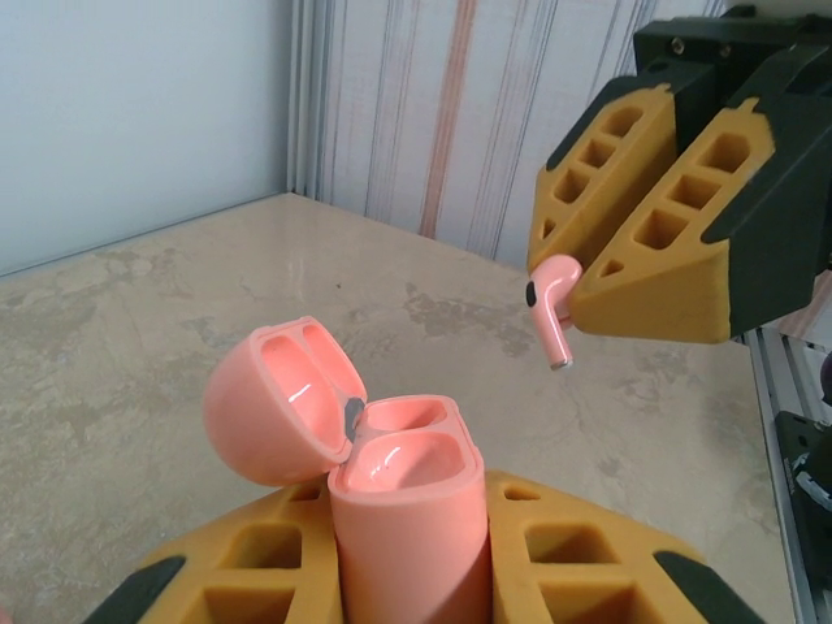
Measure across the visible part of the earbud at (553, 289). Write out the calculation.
True span ≈ 2.7 cm
Endpoints: (546, 352), (557, 255)
Apparent span = sqrt((557 - 546)^2 + (352 - 255)^2) = 98 px
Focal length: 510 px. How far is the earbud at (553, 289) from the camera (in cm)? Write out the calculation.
Depth = focal length * true span / apparent span = 510 * 2.7 / 98 = 14.1 cm
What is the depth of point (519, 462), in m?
0.389
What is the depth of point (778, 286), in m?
0.130
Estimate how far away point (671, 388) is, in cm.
50.9
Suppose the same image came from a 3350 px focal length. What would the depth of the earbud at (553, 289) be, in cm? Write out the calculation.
Depth = focal length * true span / apparent span = 3350 * 2.7 / 98 = 92.3 cm
